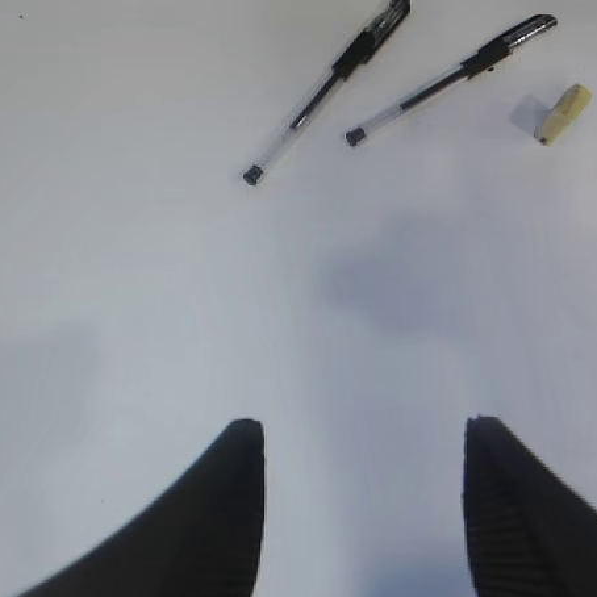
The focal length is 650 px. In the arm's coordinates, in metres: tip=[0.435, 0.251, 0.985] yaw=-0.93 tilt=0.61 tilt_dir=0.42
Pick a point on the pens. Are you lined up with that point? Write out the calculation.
Pens: pixel (329, 92)
Where the gripper would land, going straight down: (297, 447)
Error right in the picture ≈ 0.013 m
Error up in the picture ≈ 0.197 m
Picture right, in the arm's axes = (cos(yaw), sin(yaw)) = (cos(-0.93), sin(-0.93)) = (0.598, -0.802)
Picture up, in the arm's axes = (-sin(yaw), cos(yaw)) = (0.802, 0.598)
Move = error right × picture right + error up × picture up = 0.013 × (0.598, -0.802) + 0.197 × (0.802, 0.598) = (0.166, 0.107) m
Goal = tip + move = (0.435, 0.251) + (0.166, 0.107) = (0.601, 0.358) m
Distance to move = √(0.166² + 0.107²) = 0.197 m
Lined up (within 0.02 m)? 0.197 ≥ 0.02, so no
